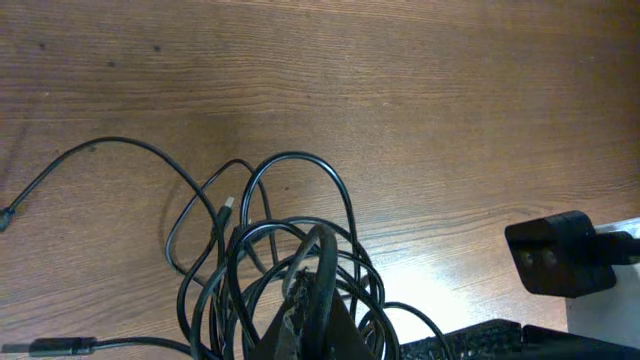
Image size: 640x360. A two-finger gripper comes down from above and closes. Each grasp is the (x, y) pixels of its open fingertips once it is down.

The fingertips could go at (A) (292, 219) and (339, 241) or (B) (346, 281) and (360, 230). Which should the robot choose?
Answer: B

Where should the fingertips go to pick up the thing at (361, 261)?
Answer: [[355, 271], [365, 232]]

